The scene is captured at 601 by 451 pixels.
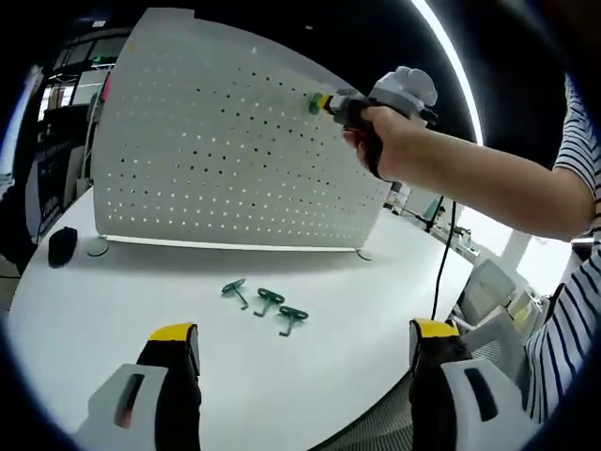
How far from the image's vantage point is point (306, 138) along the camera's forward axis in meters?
0.35

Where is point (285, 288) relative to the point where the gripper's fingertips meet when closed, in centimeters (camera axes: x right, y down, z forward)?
(-2.8, 5.2, 21.9)

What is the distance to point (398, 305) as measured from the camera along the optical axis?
402 millimetres

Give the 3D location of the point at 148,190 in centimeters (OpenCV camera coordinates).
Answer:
(-25.6, -6.9, 25.4)

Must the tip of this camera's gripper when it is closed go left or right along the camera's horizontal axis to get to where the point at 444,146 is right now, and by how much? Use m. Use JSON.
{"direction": "right", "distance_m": 0.133}

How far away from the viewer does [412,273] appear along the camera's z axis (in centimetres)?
60.9

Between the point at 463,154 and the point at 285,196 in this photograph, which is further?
the point at 285,196

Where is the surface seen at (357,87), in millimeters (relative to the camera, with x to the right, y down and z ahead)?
(993, -2587, 2805)

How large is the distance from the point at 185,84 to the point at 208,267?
1.017 feet

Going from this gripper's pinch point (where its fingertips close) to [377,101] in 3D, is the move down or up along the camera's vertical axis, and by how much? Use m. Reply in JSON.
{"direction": "up", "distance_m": 0.210}

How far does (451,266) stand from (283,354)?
114.5 centimetres

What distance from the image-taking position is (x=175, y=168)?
0.868ft

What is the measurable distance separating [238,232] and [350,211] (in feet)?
0.96

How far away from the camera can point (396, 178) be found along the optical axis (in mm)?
187

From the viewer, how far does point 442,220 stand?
10.693 ft

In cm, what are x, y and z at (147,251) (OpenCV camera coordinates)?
(-27.7, 3.6, 27.7)

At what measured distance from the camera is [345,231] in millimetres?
548

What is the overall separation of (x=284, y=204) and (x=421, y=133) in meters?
0.30

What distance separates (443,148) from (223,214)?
35.3cm

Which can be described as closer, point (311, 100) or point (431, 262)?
point (311, 100)

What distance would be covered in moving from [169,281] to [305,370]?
232mm

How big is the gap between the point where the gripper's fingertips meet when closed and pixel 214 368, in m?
0.14

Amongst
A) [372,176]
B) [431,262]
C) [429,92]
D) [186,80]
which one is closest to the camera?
[429,92]

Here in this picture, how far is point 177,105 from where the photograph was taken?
0.21 metres

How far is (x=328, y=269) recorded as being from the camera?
458 millimetres

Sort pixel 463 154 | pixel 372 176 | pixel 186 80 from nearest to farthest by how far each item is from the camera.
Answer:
pixel 463 154
pixel 186 80
pixel 372 176

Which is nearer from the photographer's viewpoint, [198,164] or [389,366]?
[389,366]
